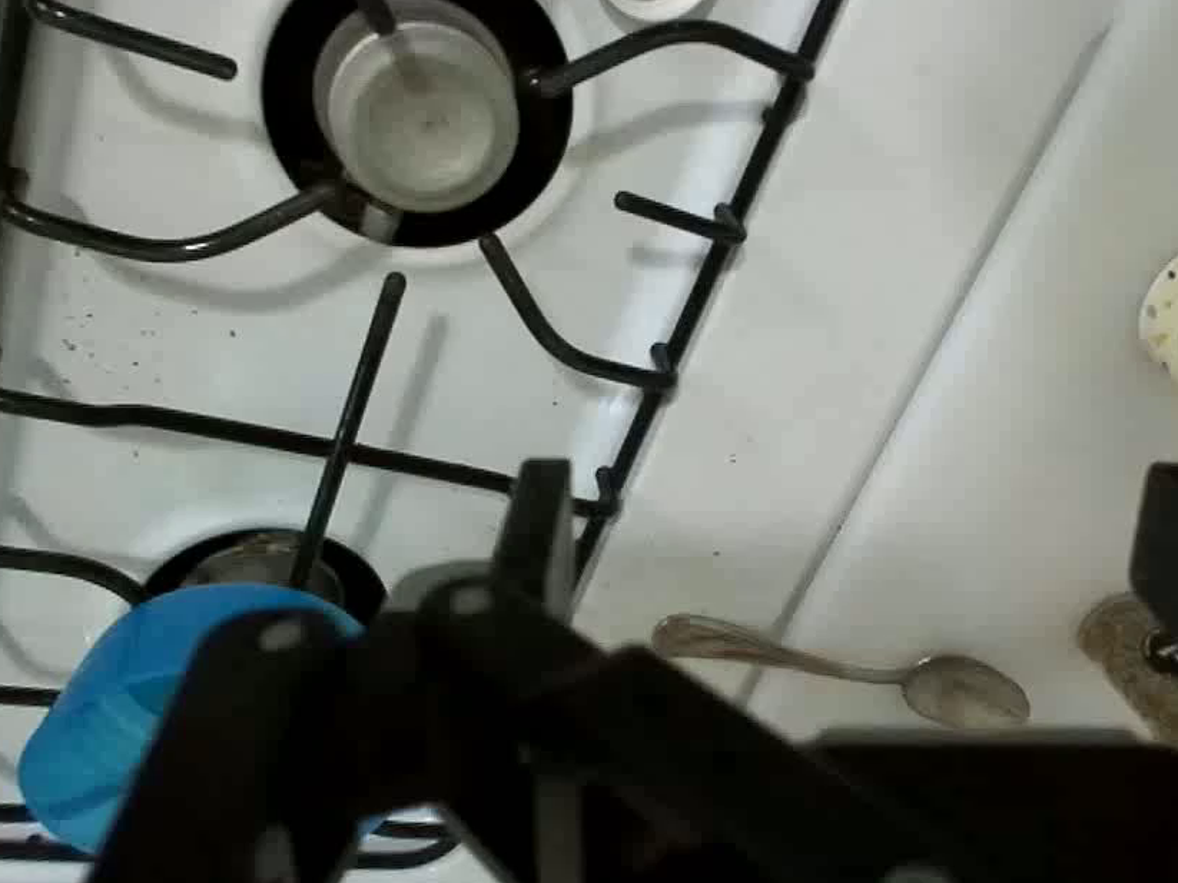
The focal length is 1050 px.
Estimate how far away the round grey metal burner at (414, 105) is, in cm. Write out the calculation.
Physical span ≈ 6.3 cm
Edges: (329, 144), (508, 64)
Span in pixels = sqrt((508 - 329)^2 + (144 - 64)^2) = 196 px
Depth = focal length * physical span / span in pixels = 1050 * 6.3 / 196 = 33.8 cm
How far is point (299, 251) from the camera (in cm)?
36.5
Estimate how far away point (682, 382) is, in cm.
40.9
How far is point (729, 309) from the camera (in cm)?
39.9
